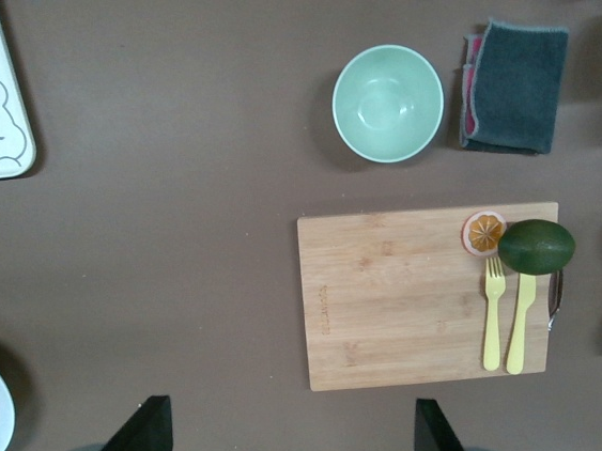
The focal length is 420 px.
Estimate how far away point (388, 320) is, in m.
0.542
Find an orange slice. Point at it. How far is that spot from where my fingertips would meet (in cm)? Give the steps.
Where the fingertips would meet: at (296, 408), depth ≈ 16.4 cm
Orange slice: at (484, 229), depth ≈ 51.4 cm
Ahead = object depth - fingertip depth = 51.4 - 16.4 = 35.0 cm
Right of the fingertips ≈ 21.1 cm
Down from the fingertips ≈ -9.6 cm
Distance = √(ahead² + right² + down²) = √(35.0² + 21.1² + (-9.6)²) = 42.0 cm
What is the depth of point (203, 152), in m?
0.498
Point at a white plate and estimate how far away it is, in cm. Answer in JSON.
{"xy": [4, 408], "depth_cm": 53.3}
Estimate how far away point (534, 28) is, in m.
0.466
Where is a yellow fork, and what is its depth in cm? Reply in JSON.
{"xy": [494, 266], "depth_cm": 52.5}
